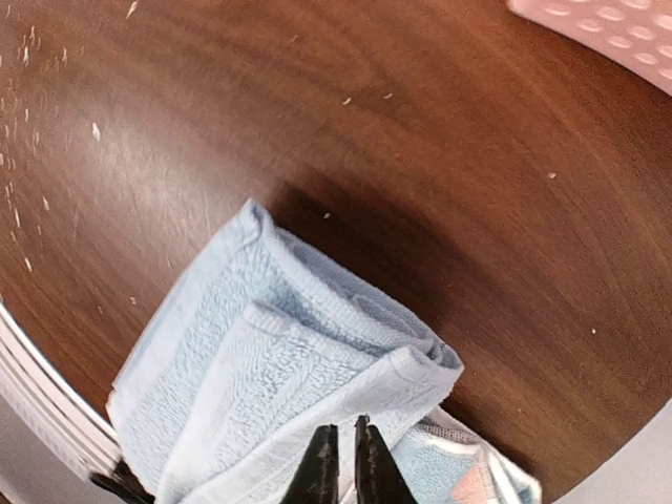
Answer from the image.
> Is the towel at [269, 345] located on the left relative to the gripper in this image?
Yep.
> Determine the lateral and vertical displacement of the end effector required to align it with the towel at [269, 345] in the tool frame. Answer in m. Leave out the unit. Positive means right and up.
(-0.023, 0.021)
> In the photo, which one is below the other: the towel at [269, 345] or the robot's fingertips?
The robot's fingertips.
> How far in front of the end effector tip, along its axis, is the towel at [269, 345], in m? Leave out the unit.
0.018
